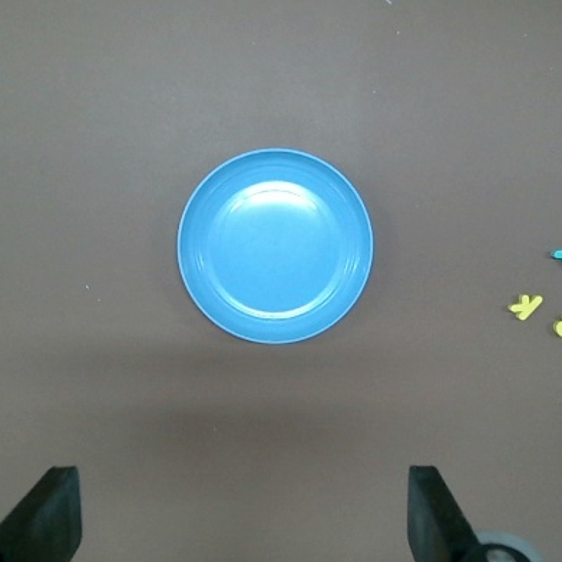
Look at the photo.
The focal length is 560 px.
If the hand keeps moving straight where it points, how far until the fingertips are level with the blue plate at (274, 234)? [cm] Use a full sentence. Counting only the direction the gripper points, the blue plate at (274, 234) is ahead of the jaw tips by 42.0 cm.
